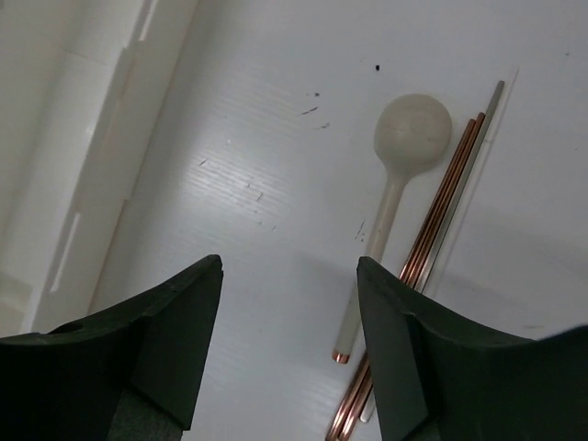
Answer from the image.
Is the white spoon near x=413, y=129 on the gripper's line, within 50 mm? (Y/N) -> N
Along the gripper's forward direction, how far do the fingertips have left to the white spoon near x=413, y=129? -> Approximately 9.4 cm
